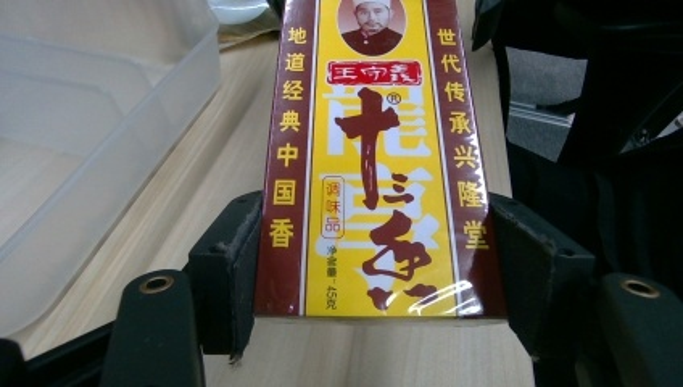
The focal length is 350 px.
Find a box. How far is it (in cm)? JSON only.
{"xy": [377, 247], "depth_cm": 8.7}
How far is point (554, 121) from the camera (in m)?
1.289
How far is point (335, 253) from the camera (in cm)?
8.7
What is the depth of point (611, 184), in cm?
32.1
